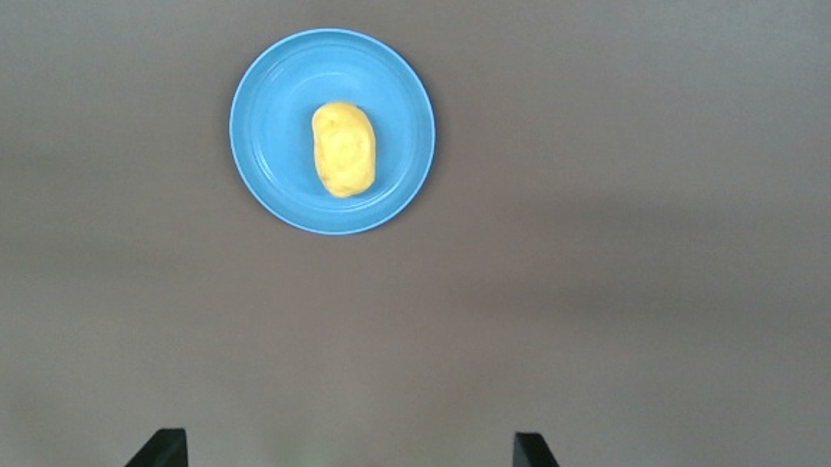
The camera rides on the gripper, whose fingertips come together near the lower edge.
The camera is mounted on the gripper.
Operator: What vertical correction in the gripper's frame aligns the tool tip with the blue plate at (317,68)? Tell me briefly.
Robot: Move the gripper 18.4 centimetres up.
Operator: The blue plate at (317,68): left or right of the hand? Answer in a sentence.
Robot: In this image, the blue plate at (317,68) sits on the gripper's left.
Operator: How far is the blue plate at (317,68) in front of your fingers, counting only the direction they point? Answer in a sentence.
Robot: Projected onto the approach axis, the distance from the fingertips to the blue plate at (317,68) comes to 39.3 centimetres.
